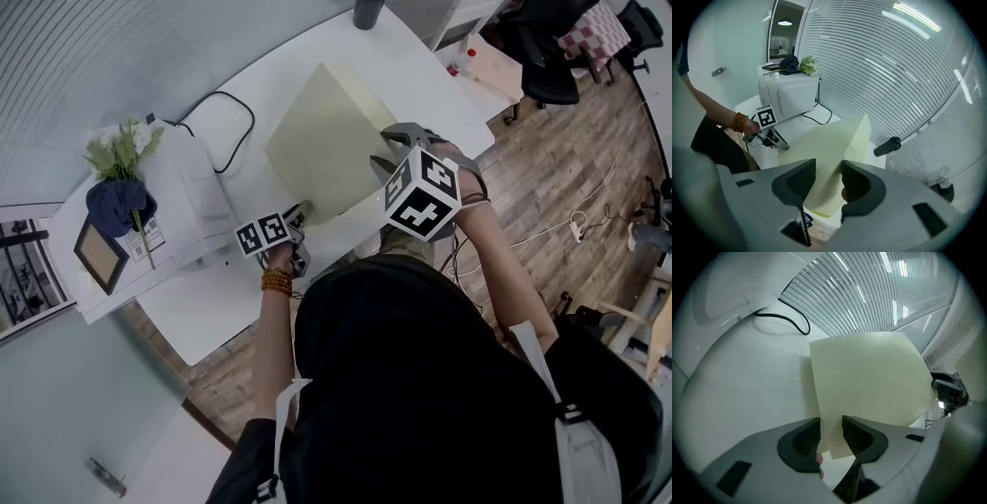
### Which sits closer to the camera, the spot at <778, 372> or the spot at <873, 425>, in this frame? Answer in a sentence.
It's the spot at <873, 425>.

### Which sits closer to the camera, the spot at <881, 327> or the spot at <765, 375>, in this frame? Answer in a sentence.
It's the spot at <765, 375>.

### Which sits closer to the camera, the spot at <834, 335> or the spot at <765, 410>, in this frame? Answer in a sentence.
It's the spot at <765, 410>.

### please estimate depth for the spot at <783, 424>
[inches] Tell me briefly.
Looks like 3.4 inches.

